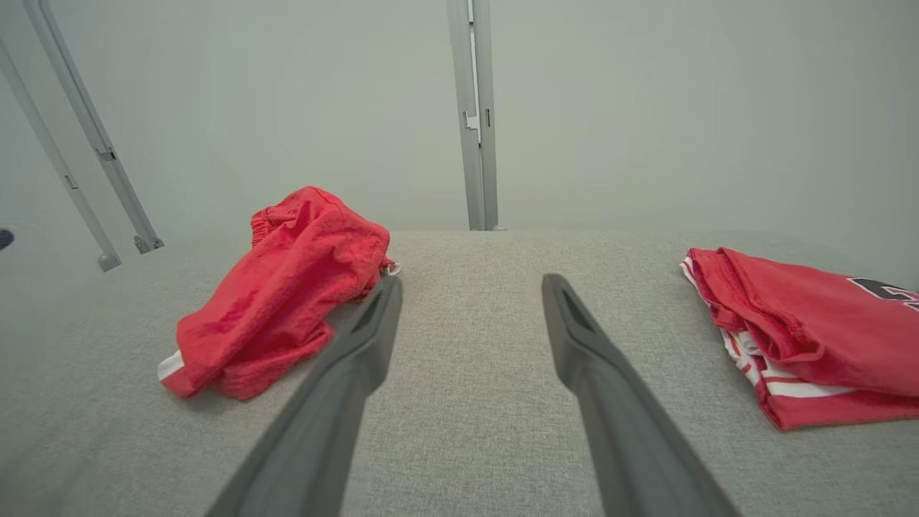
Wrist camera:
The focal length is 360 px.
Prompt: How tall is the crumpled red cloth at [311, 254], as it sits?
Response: About 111 millimetres.

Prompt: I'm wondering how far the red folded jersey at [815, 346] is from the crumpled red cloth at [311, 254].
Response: About 353 millimetres.

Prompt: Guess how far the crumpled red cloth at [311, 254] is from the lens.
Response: About 286 millimetres.

